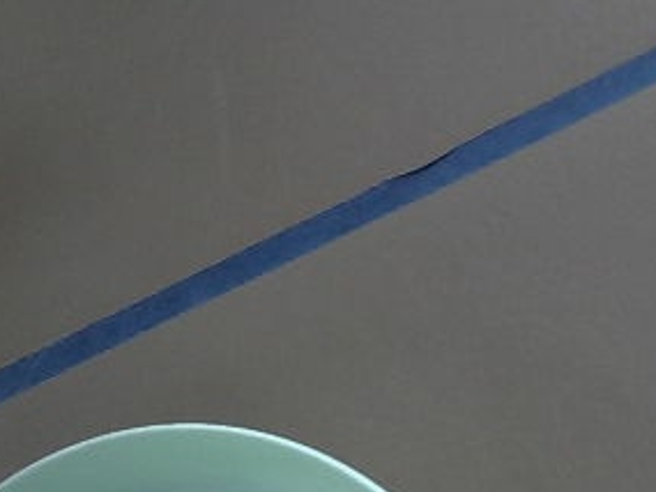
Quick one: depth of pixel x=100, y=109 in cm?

Roughly 33.4cm

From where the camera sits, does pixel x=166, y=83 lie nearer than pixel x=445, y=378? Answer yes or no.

No

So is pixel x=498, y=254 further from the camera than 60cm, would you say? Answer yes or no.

No

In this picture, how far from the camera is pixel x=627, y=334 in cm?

Roughly 24.3cm

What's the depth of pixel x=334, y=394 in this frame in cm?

Roughly 26.4cm

